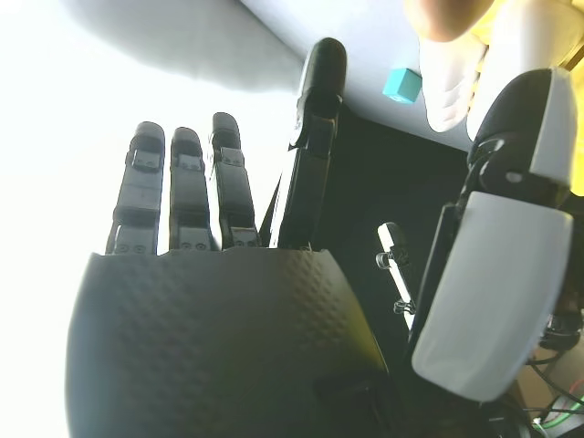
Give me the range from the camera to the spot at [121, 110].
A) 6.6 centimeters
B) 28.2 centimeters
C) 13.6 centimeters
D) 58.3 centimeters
B
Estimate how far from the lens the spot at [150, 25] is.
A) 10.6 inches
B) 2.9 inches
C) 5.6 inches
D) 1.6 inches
A
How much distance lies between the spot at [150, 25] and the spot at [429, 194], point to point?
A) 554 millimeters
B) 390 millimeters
A
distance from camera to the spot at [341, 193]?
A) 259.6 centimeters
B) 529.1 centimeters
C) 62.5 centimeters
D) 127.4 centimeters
C
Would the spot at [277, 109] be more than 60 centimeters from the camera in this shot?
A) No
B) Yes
A
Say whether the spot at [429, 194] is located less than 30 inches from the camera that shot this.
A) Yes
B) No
A
